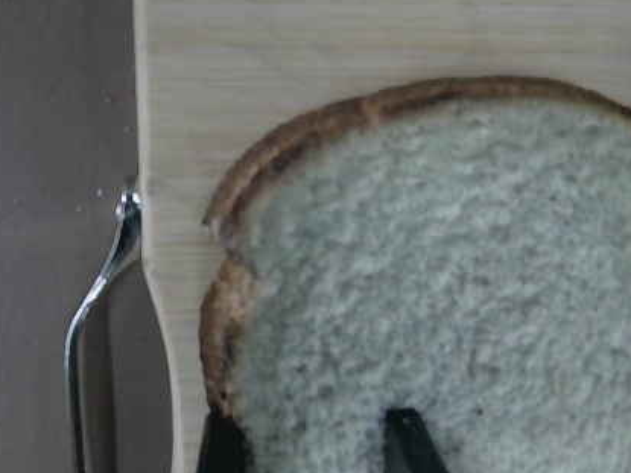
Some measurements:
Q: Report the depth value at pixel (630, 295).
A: 14.9 cm
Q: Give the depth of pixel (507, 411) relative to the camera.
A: 14.9 cm
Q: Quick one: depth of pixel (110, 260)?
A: 15.5 cm
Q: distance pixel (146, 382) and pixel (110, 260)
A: 3.1 cm
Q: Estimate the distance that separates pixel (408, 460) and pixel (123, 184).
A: 8.0 cm
